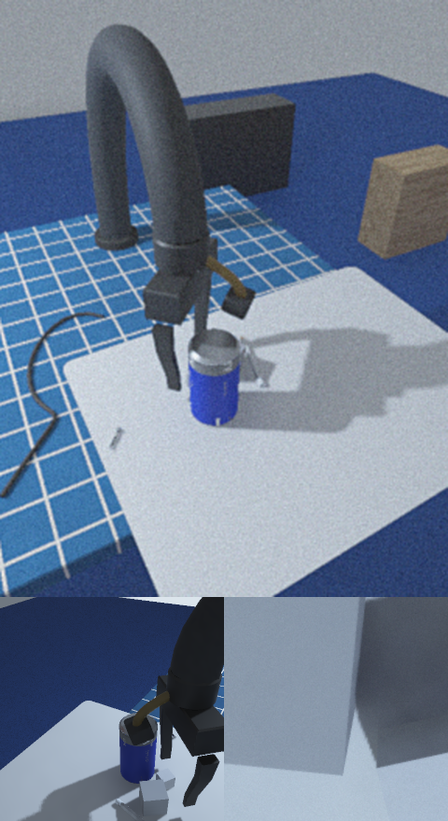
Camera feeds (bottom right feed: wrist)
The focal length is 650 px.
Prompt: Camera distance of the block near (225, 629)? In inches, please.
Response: 4.0 in.

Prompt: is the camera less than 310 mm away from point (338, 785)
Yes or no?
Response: Yes.

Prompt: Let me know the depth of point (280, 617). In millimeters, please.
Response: 101 mm.

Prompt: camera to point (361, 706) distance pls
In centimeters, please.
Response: 14.5 cm.

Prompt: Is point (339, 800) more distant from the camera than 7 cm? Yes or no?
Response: Yes.

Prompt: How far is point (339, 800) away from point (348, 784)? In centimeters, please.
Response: 0.5 cm.

